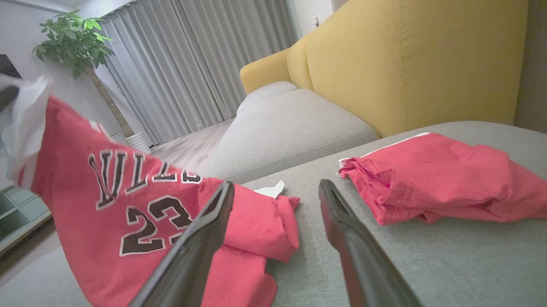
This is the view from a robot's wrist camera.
[request] how far away is pixel (x=254, y=133) from the camera in this shot
I need it in mm. Roughly is fine. Format: JSON
[reply] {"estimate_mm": 735}
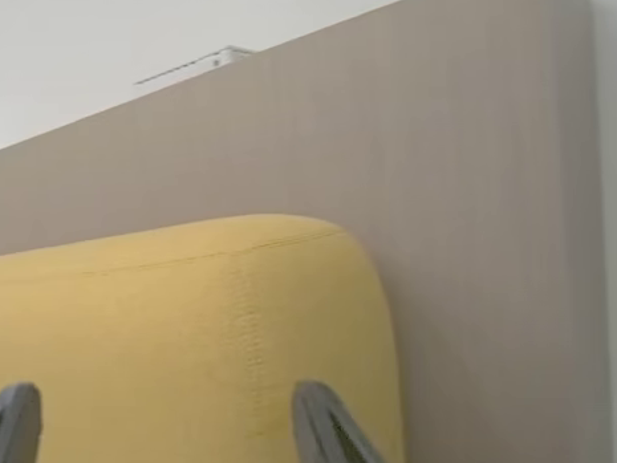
[request] how far away is pixel (x=579, y=20) from the camera in this shot
I need it in mm. Roughly is fine. Format: JSON
[reply] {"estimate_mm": 882}
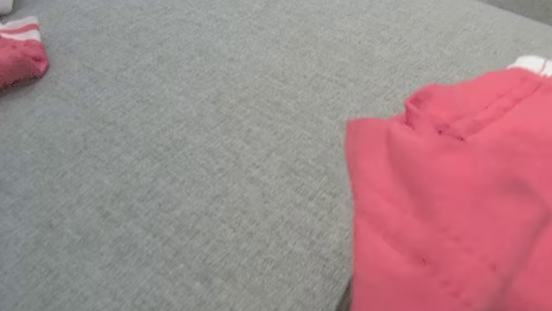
[request] how far away is pixel (x=313, y=160) from the camera in this shot
I need it in mm. Roughly is fine. Format: JSON
[reply] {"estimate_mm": 185}
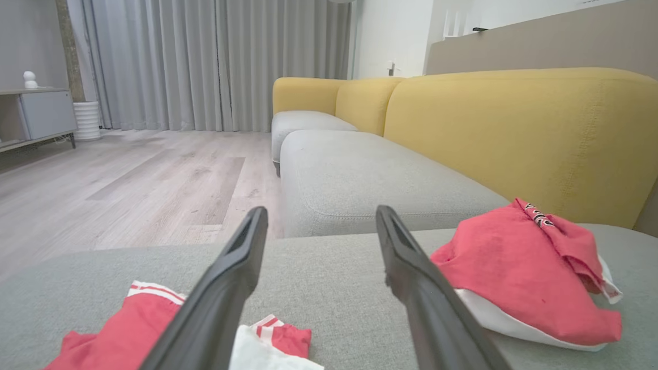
[request] how far away is pixel (x=76, y=276) from the camera in this shot
I need it in mm. Roughly is fine. Format: JSON
[reply] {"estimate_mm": 300}
